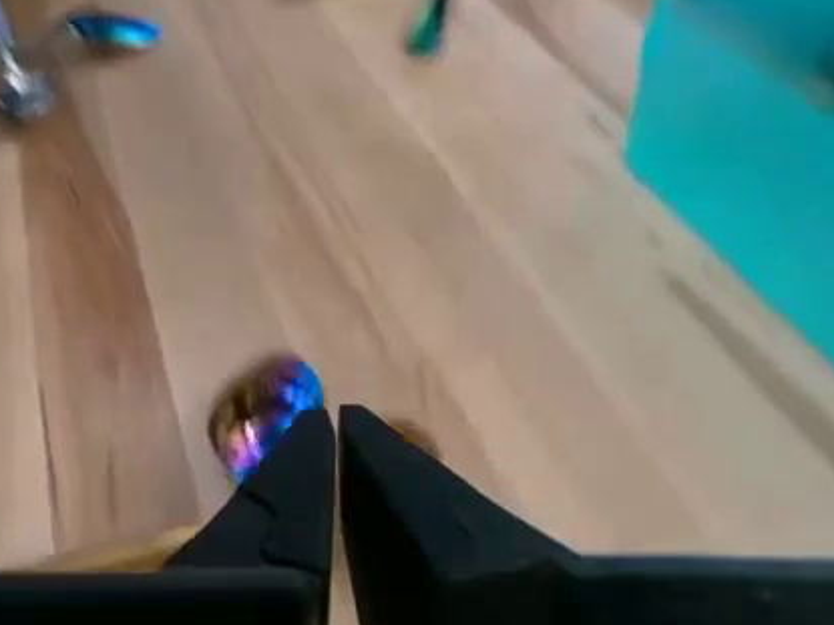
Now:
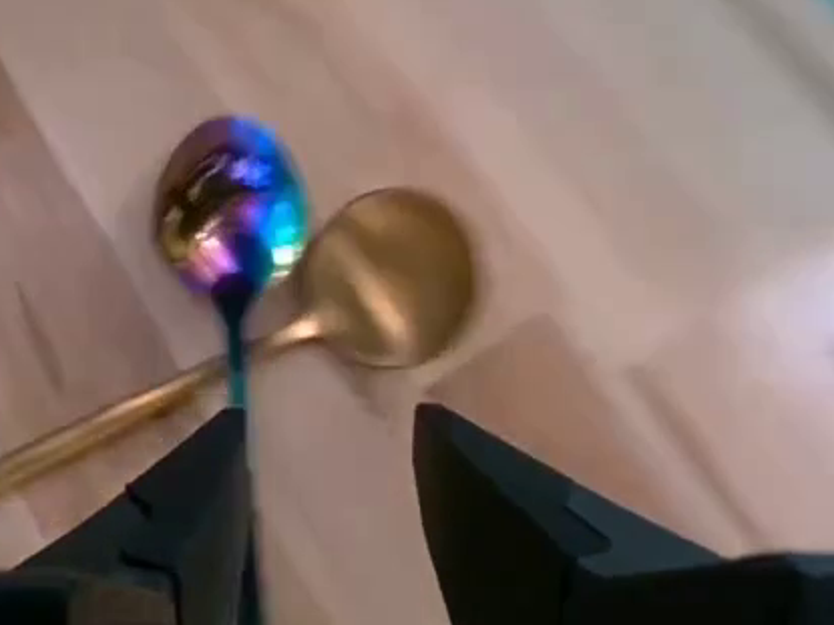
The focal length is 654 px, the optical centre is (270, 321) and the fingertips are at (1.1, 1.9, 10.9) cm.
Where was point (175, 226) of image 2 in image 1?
[229, 419]
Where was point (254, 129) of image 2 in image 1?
[299, 363]
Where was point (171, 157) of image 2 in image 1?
[239, 375]
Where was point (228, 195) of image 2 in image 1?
[272, 407]
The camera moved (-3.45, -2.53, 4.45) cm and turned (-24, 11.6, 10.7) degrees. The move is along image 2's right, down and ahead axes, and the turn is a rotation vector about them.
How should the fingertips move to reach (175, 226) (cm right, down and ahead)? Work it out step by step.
Same point in image 1: (229, 419)
Lens distortion: small
With the camera's turn undone = (229, 419) rotated by (24, -11.6, -10.7) degrees = (82, 159)
Parallax in x = 82 − 175 = -93 px
Pixels from centre = 82 − 270 = -188 px
Depth = (focal length × move right − pixels from centre × move ahead) ÷ parallax = (654 × (-3.45) − (-188) × 4.45) ÷ (-93) = (-2256.3 − (-836.6)) ÷ (-93) = -1419.7 ÷ (-93) = 15.3 cm
Right of the camera = (x − centre x) × depth ÷ focal length = (175 − 270) × 15.3 ÷ 654 = -2.2 cm
Down from the camera = (y − centre y) × depth ÷ focal length = (226 − 321) × 15.3 ÷ 654 = -2.2 cm
Offset = (right, down, depth) − fingertips = (-2.2, -2.2, 15.3) − (1.1, 1.9, 10.9) = (-3.3, -4.1, 4.4) cm
Between the fingers? no
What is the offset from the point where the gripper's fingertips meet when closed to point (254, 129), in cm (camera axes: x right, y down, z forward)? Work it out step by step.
Same point in image 1: (299, 363)
Lens distortion: small
With the camera's turn undone = (299, 363) rotated by (24, -11.6, -10.7) degrees = (143, 85)
Parallax in x = 143 − 254 = -111 px
Pixels from centre = 143 − 270 = -127 px
Depth = (focal length × move right − pixels from centre × move ahead) ÷ parallax = (654 × (-3.45) − (-127) × 4.45) ÷ (-111) = (-2256.3 − (-565.15)) ÷ (-111) = -1691.15 ÷ (-111) = 15.2 cm
Right of the camera = (x − centre x) × depth ÷ focal length = (254 − 270) × 15.2 ÷ 654 = -0.4 cm
Down from the camera = (y − centre y) × depth ÷ focal length = (129 − 321) × 15.2 ÷ 654 = -4.5 cm
Offset = (right, down, depth) − fingertips = (-0.4, -4.5, 15.2) − (1.1, 1.9, 10.9) = (-1.5, -6.4, 4.3) cm
Between the fingers? no
